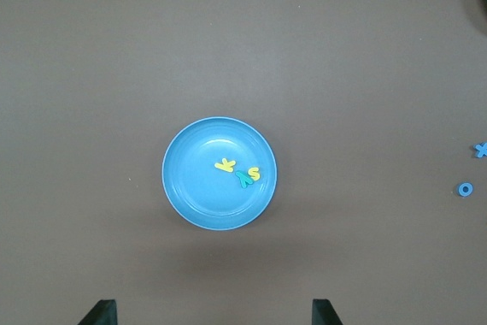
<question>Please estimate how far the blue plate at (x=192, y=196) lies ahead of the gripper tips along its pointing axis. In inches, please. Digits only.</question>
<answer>17</answer>
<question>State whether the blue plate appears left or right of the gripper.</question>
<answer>left</answer>
